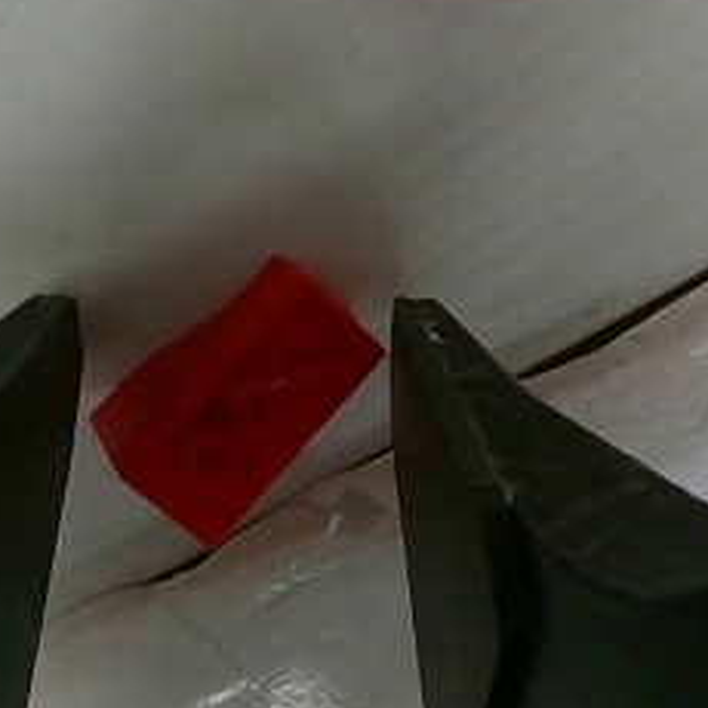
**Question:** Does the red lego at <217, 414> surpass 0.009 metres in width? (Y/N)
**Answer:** Y

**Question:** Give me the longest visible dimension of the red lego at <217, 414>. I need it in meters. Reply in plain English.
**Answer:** From one end to the other, the red lego at <217, 414> is roughly 0.032 metres.

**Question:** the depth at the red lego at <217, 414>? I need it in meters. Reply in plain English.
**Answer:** The red lego at <217, 414> lies at roughly 0.143 metres from the camera.

